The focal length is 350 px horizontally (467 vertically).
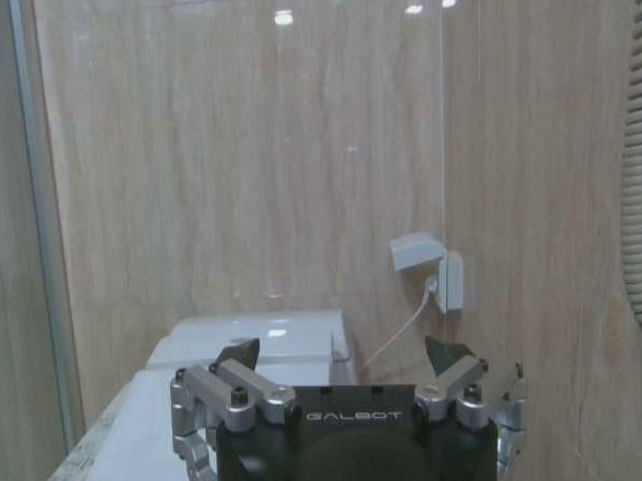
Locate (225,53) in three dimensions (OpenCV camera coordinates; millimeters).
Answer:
(-247, -363, 908)

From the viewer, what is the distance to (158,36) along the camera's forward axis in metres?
0.938

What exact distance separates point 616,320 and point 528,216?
0.598 ft

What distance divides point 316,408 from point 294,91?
827 millimetres

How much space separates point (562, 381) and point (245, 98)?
0.801 m

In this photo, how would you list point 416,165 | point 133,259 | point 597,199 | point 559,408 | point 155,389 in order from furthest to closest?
point 133,259, point 416,165, point 155,389, point 559,408, point 597,199

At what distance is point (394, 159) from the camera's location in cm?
88.4

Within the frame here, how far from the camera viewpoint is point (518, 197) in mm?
513

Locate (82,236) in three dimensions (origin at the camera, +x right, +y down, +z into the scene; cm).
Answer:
(-66.2, -0.8, 98.0)

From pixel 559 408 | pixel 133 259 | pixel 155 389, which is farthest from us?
pixel 133 259

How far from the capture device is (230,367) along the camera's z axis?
0.512ft

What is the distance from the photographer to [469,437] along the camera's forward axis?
0.126 m

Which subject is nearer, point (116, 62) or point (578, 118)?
point (578, 118)

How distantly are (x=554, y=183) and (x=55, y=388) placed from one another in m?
1.239

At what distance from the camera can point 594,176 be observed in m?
0.357

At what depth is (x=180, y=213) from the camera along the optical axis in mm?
946

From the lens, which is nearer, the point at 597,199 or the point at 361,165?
the point at 597,199

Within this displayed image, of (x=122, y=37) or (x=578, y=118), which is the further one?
(x=122, y=37)

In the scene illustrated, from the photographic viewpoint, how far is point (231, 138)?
915mm

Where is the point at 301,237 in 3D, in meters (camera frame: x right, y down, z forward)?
(-0.052, -0.005, 0.923)

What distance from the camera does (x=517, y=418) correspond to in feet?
0.512

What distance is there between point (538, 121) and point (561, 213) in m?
0.107

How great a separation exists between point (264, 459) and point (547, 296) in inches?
17.99
